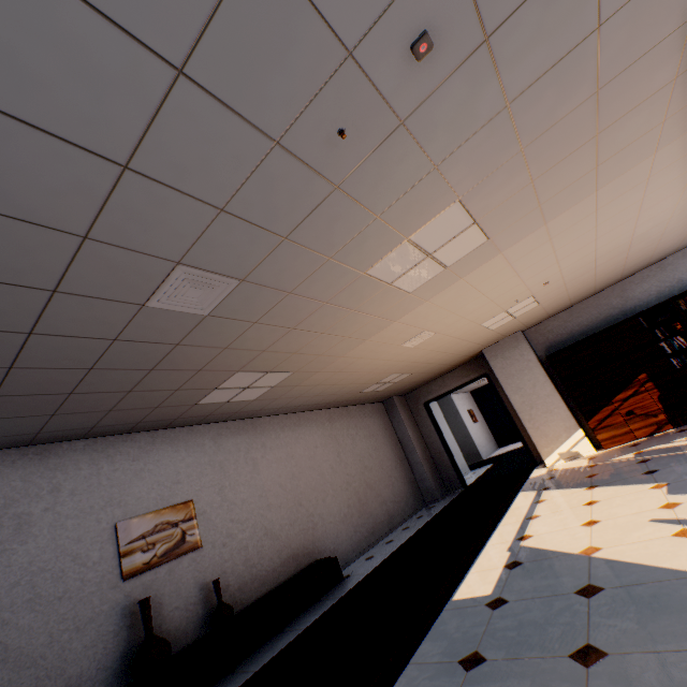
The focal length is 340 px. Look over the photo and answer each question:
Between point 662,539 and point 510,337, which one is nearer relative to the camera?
point 662,539

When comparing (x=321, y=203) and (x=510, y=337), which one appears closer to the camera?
(x=321, y=203)

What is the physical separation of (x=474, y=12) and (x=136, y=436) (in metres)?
5.45

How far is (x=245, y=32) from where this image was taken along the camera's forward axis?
129cm

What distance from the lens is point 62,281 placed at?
2004mm

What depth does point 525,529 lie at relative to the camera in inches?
175

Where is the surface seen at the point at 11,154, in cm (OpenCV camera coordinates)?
(-131, -75, 136)

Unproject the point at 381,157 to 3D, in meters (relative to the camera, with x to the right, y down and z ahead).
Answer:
(0.23, -1.11, 2.05)

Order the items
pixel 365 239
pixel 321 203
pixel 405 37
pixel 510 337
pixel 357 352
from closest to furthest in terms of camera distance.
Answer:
pixel 405 37, pixel 321 203, pixel 365 239, pixel 357 352, pixel 510 337

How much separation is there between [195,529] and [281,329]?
3.22m

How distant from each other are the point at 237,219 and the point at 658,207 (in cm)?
536

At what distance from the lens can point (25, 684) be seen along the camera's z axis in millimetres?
3041

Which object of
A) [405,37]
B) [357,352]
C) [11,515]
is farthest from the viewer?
[357,352]

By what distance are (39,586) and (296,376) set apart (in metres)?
3.47

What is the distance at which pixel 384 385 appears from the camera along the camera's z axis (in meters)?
8.25

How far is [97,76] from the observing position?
49.0 inches

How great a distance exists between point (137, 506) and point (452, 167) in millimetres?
5078

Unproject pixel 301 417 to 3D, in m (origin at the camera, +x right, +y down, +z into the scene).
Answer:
(-0.91, 1.58, 7.37)

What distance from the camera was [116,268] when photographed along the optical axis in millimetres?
2064

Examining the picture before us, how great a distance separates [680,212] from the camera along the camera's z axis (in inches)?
193

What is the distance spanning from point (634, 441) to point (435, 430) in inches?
178

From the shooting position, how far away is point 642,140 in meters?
2.91

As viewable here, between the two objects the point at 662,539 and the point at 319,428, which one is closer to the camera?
the point at 662,539
